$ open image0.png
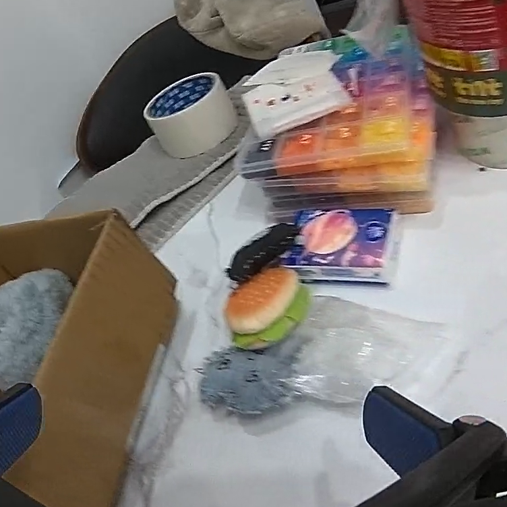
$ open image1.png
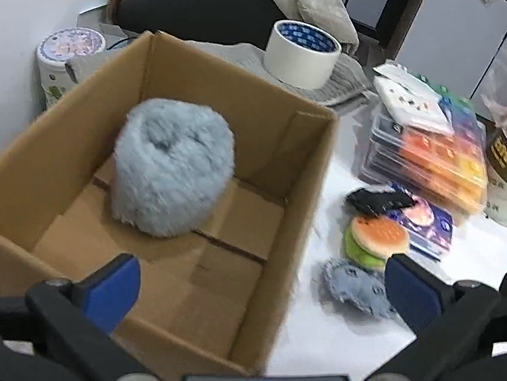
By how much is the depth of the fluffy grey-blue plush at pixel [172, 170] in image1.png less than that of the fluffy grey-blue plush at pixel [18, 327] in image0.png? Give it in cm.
6.1 cm.
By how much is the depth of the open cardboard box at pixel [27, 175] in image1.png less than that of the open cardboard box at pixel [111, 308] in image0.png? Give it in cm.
7.9 cm.
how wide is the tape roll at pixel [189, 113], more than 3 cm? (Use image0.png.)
Yep.
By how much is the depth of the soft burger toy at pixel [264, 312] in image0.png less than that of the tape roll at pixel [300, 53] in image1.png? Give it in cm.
18.5 cm.
